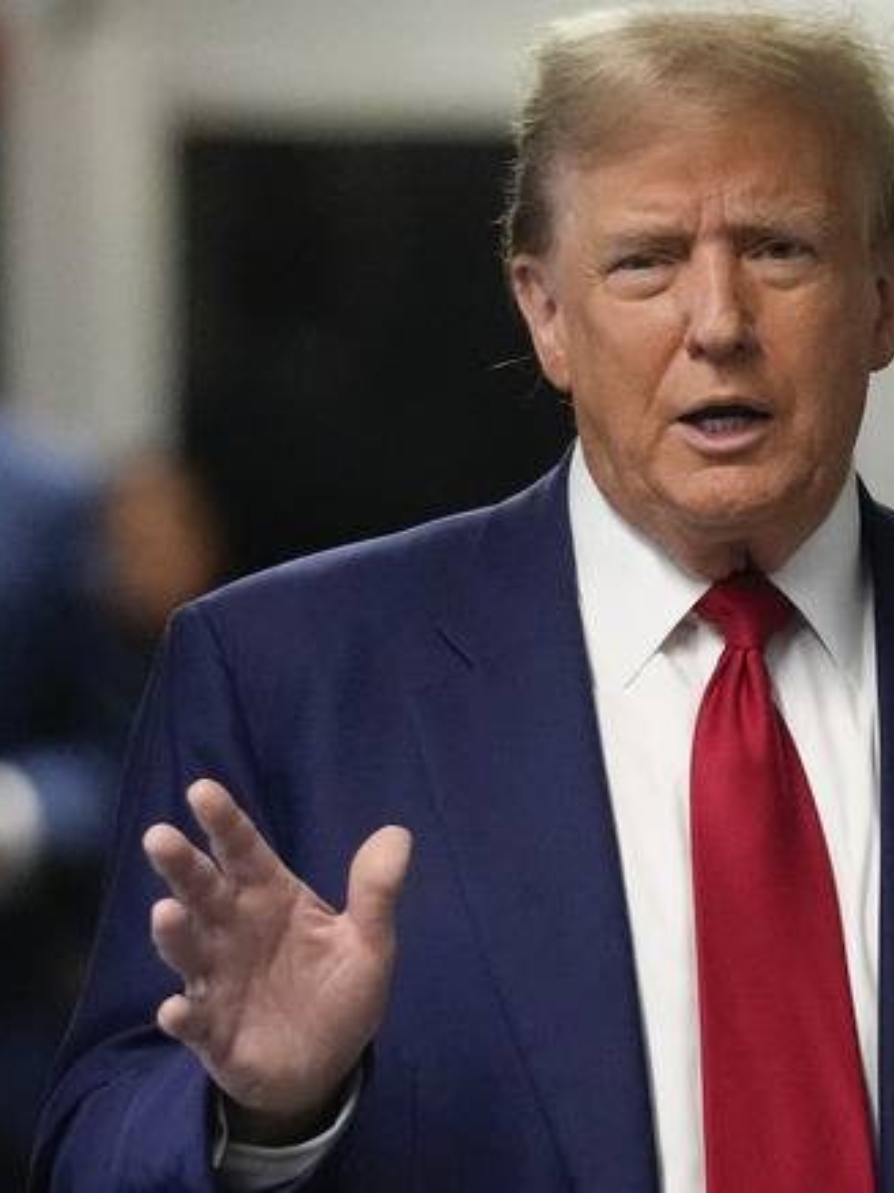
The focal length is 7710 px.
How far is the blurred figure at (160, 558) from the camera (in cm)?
1214.1
